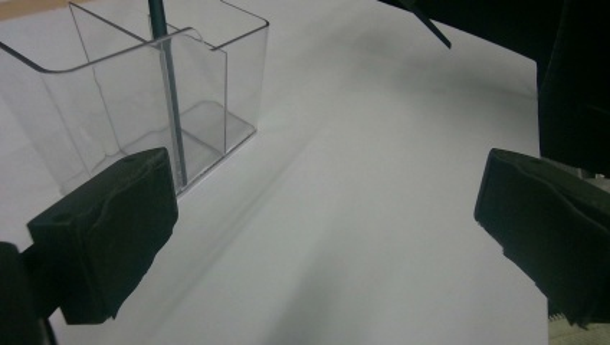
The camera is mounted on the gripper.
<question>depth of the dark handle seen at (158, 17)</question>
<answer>17.2 centimetres</answer>
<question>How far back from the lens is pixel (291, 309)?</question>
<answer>16.2 centimetres</answer>
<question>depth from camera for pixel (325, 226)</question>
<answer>20.3 centimetres</answer>
